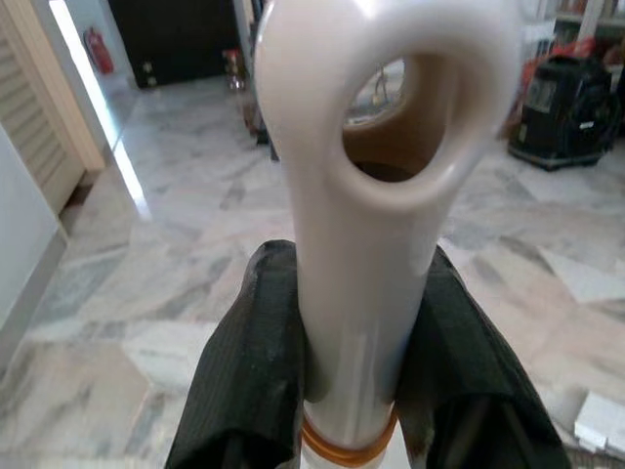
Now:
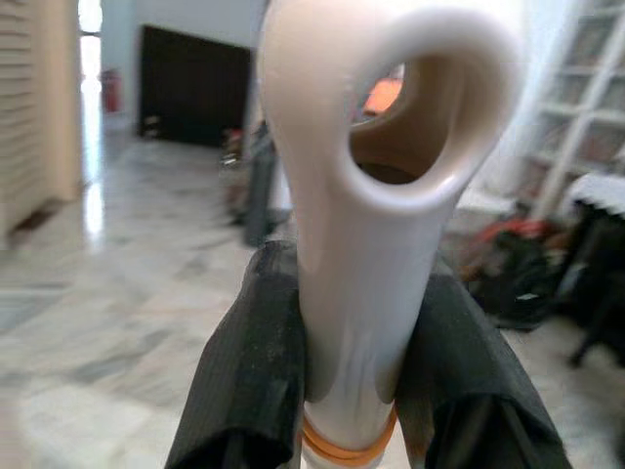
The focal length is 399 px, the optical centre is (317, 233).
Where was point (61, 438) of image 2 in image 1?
[168, 364]
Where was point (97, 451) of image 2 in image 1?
hidden
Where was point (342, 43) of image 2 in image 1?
moved
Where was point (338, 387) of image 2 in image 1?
on the gripper
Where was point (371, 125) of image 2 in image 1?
on the gripper
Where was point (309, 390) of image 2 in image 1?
on the gripper
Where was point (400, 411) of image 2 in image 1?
on the gripper
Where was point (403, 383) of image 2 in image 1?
on the gripper
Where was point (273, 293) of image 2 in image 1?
on the gripper
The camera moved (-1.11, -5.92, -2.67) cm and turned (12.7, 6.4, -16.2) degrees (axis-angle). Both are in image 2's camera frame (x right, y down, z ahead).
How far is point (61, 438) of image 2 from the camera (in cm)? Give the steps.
Same point in image 1: (168, 364)
Lens distortion: small
With the camera's turn undone = (168, 364) rotated by (-12.7, -6.4, 16.2) degrees = (48, 418)
Disparity in y = 418 - 438 = -20 px
Pixels from centre = 418 - 233 = 185 px
Depth = (focal length * move down - pixels from centre * move ahead) / disparity = (399 * (-5.92) - 185 * (-2.67)) / (-20) = (-2362.08 - (-493.95)) / (-20) = -1868.13 / (-20) = 93.4 cm
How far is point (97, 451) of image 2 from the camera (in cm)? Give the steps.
Same point in image 1: hidden, so can't triangulate
Depth by eye: about 91.7 cm
